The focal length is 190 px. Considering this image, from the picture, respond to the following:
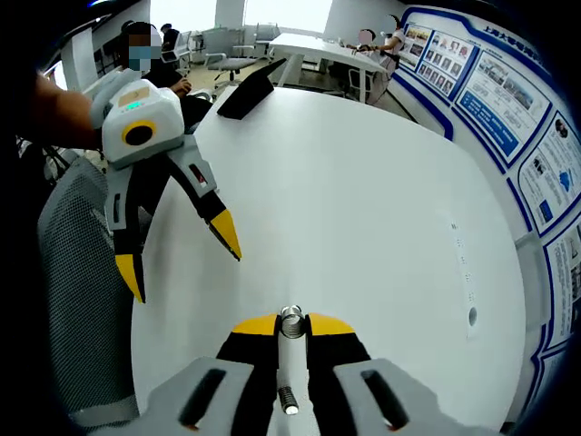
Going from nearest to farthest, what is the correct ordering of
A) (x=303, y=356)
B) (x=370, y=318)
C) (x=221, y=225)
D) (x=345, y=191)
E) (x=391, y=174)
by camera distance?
(x=221, y=225)
(x=303, y=356)
(x=370, y=318)
(x=345, y=191)
(x=391, y=174)

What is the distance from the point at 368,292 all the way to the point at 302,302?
0.300 feet

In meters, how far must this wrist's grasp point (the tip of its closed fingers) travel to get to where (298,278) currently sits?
0.109

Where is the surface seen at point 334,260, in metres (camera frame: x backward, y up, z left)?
(-0.253, -0.048, -0.054)

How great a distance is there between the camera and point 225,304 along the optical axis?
0.204m

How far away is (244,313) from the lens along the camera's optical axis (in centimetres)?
20.2

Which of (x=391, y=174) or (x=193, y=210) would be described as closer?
(x=193, y=210)

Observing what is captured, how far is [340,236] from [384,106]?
3.052m

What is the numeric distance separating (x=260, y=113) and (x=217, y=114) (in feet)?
0.357

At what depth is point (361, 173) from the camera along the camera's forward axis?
0.348 metres

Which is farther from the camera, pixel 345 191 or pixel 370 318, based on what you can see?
pixel 345 191

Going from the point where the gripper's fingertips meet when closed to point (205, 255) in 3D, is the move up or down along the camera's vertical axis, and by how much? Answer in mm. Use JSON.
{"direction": "up", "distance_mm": 21}

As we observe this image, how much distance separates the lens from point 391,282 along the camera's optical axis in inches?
9.75

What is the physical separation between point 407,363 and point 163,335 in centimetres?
33.2

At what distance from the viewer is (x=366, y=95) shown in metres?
1.791

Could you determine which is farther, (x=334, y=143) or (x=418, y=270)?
(x=334, y=143)

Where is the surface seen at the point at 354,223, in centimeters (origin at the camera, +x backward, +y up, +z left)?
(-28.6, 0.1, -9.3)

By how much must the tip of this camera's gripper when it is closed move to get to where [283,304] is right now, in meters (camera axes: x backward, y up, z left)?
(-0.090, -0.034, 0.017)

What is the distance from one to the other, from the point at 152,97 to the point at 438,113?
10.022 ft

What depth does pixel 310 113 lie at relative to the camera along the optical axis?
1.434ft

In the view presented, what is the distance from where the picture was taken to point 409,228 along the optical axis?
30.2 cm

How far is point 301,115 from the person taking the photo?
0.424 meters

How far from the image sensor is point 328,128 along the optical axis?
409 millimetres

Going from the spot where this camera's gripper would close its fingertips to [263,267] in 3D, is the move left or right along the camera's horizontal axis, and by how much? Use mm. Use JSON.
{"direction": "left", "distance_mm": 42}

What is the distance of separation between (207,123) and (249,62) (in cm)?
186.1

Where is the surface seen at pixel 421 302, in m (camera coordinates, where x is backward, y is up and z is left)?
(-0.237, -0.122, -0.201)

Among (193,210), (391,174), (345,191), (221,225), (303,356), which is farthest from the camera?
(391,174)
